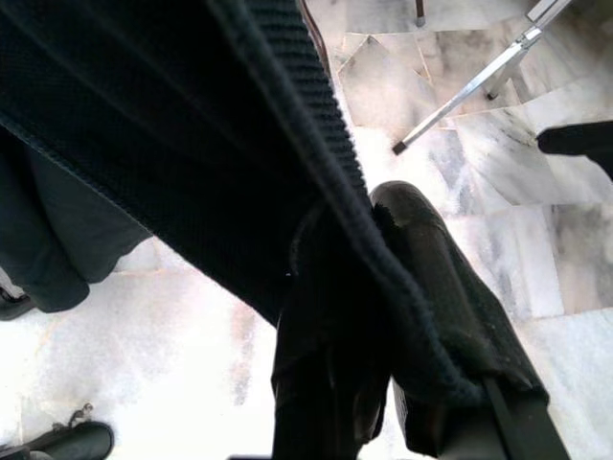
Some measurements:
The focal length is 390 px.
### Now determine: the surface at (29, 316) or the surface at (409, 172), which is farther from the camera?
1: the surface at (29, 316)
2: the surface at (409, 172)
2: the surface at (409, 172)

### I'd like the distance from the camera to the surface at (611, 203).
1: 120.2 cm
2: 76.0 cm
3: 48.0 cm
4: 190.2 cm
1: 120.2 cm

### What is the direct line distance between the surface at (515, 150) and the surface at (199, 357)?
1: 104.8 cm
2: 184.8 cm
1: 104.8 cm

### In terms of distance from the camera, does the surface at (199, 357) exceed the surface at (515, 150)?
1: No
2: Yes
1: No

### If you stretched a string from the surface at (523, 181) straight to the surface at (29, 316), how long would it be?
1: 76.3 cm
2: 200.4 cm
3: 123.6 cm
3: 123.6 cm

